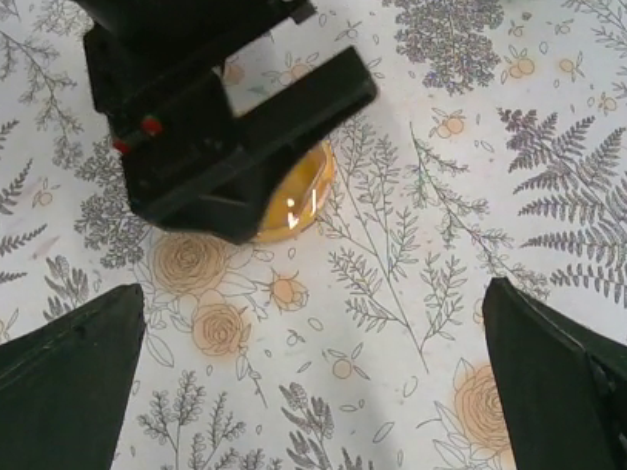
Comparing the spot at pixel <419, 321> with the spot at pixel <40, 389>, the object at greater depth is the spot at pixel <419, 321>.
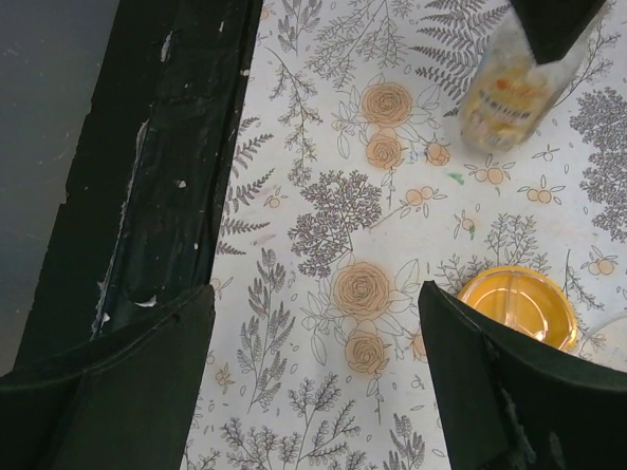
Comparing the spot at pixel <136, 294> with the spot at pixel <519, 462>, the object at greater depth is the spot at pixel <136, 294>.
